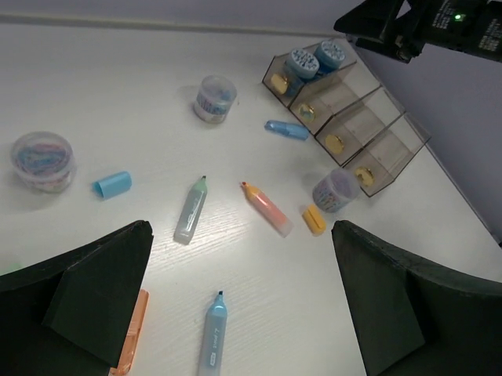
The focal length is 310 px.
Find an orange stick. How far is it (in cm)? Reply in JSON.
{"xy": [266, 209], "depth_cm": 45.8}
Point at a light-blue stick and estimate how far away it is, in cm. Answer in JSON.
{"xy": [212, 333], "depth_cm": 34.5}
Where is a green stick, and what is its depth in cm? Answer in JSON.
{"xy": [190, 209], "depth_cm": 41.0}
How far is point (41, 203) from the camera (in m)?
0.351
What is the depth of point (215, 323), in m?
0.350
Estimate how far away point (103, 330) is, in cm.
10.5
